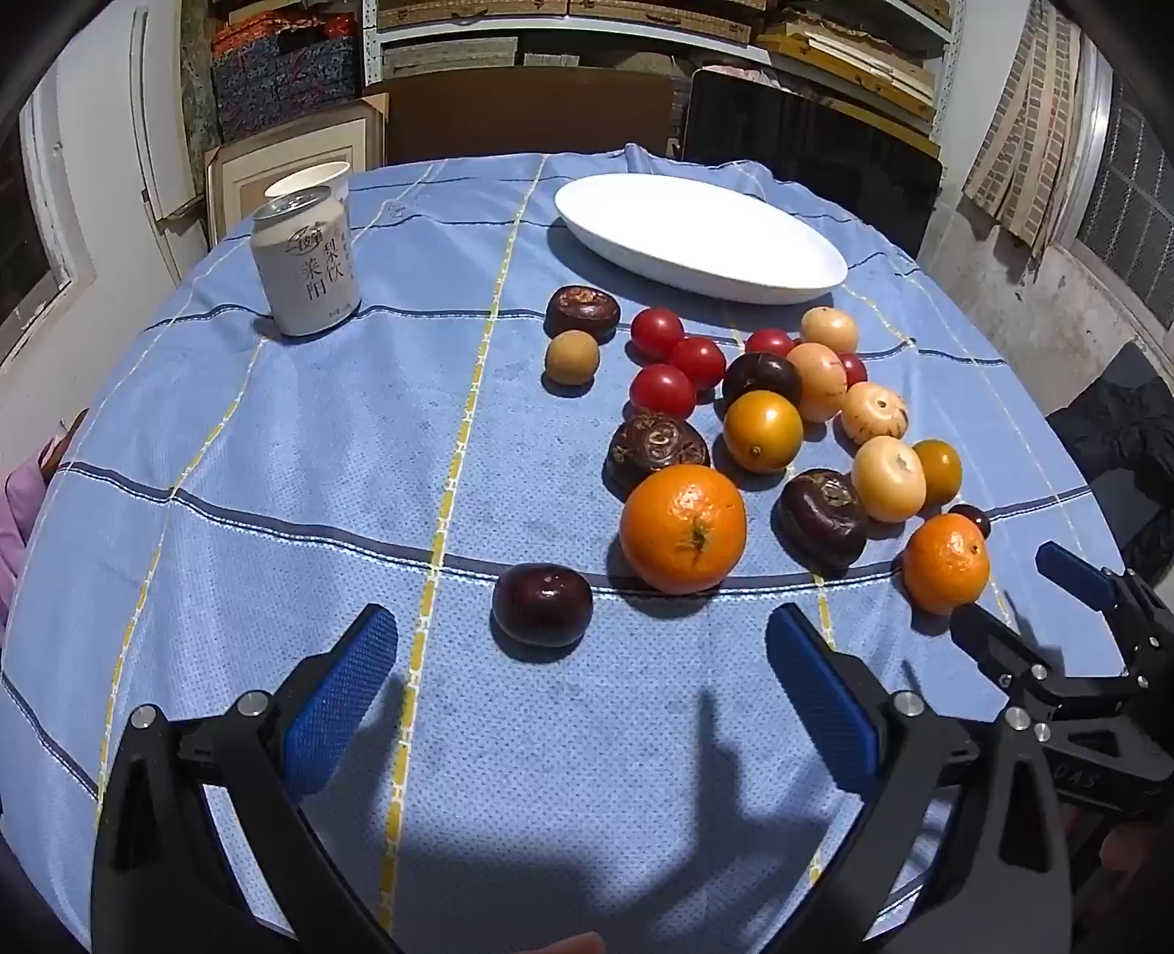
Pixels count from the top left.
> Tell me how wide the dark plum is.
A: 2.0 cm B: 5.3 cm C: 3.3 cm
C: 3.3 cm
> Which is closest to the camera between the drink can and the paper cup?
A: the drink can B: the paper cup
A: the drink can
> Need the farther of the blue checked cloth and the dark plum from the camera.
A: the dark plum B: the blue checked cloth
B: the blue checked cloth
